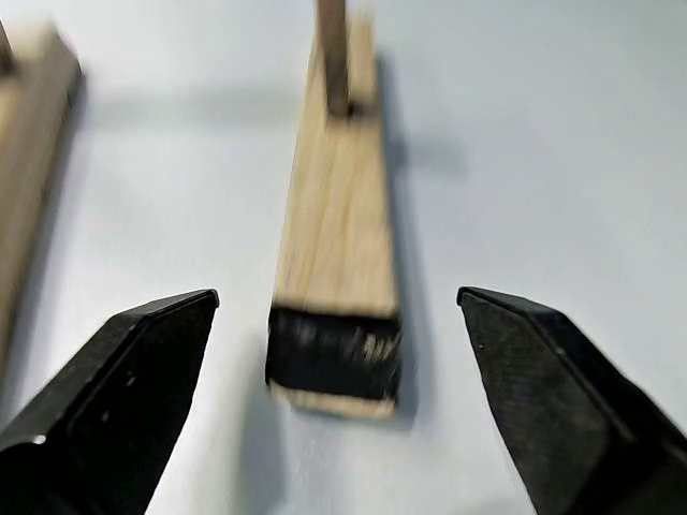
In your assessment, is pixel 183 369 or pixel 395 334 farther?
pixel 395 334

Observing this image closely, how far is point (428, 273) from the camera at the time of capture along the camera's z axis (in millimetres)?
131

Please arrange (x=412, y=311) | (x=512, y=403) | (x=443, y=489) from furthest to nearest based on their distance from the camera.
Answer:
(x=412, y=311) > (x=443, y=489) > (x=512, y=403)

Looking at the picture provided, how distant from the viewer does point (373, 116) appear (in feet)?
0.493

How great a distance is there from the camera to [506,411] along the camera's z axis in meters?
0.076

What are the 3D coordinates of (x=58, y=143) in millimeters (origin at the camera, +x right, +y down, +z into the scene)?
(-145, -69, 166)

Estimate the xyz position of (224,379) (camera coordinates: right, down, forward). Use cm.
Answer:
(-3.9, 3.5, 11.0)

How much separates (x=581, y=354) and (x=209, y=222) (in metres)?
0.131

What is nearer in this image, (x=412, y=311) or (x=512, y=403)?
(x=512, y=403)

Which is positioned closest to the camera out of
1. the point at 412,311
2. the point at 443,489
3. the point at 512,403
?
the point at 512,403

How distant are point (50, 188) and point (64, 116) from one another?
0.052 meters

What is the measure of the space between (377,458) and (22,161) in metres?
0.190

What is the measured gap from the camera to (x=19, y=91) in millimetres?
145

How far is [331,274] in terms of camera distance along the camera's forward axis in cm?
11.0

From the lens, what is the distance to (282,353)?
0.102 meters

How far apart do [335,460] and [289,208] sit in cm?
8.8

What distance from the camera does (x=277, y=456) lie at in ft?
0.331

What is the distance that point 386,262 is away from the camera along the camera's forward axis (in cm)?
11.2

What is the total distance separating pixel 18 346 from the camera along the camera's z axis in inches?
4.56

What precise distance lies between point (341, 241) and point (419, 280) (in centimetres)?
3.6

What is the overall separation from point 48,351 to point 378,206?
0.427ft

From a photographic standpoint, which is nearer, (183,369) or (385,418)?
(183,369)

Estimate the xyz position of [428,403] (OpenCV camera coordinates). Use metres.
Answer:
(0.029, 0.042, 0.109)
